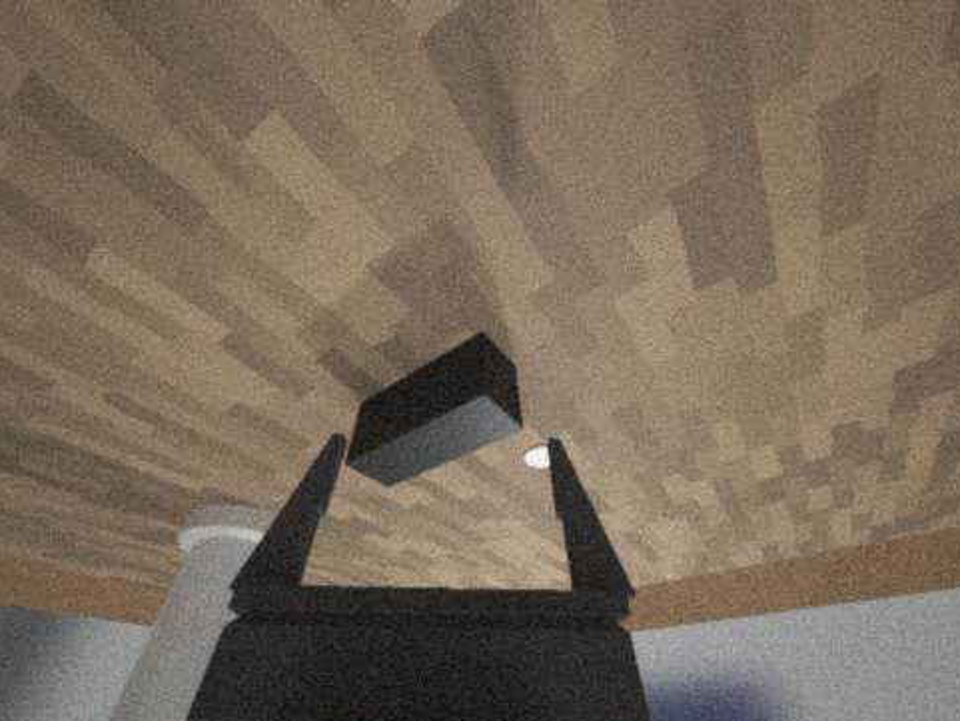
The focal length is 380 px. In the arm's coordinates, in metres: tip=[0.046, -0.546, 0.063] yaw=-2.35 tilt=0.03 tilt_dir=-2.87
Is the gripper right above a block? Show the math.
Block: at (438, 414)
Going straight down, the gripper lands at: (451, 345)
Error right in the picture ≈ -0.004 m
Error up in the picture ≈ -0.006 m
Picture right, in the arm's axes = (cos(yaw), sin(yaw)) = (cos(-2.35), sin(-2.35)) = (-0.703, -0.711)
Picture up, in the arm's axes = (-sin(yaw), cos(yaw)) = (0.711, -0.703)
Move = error right * picture right + error up * picture up = -0.004 * (-0.703, -0.711) + (-0.006) * (0.711, -0.703) = (-0.001, 0.007) m
New position = tip + move = (0.046, -0.546) + (-0.001, 0.007) = (0.045, -0.539) m
Distance to move = sqrt((-0.001)^2 + 0.007^2) = 0.007 m
Lined up (within 0.02 m)? 0.007 < 0.02, so yes
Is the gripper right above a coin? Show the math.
Coin: at (537, 456)
Going straight down, the gripper lands at: (451, 345)
Error right in the picture ≈ 0.053 m
Error up in the picture ≈ -0.092 m
Picture right, in the arm's axes = (cos(yaw), sin(yaw)) = (cos(-2.35), sin(-2.35)) = (-0.703, -0.711)
Picture up, in the arm's axes = (-sin(yaw), cos(yaw)) = (0.711, -0.703)
Move = error right * picture right + error up * picture up = 0.053 * (-0.703, -0.711) + (-0.092) * (0.711, -0.703) = (-0.103, 0.027) m
New position = tip + move = (0.046, -0.546) + (-0.103, 0.027) = (-0.057, -0.519) m
Distance to move = sqrt((-0.103)^2 + 0.027^2) = 0.106 m
Lined up (within 0.02 m)? 0.106 >= 0.02, so no
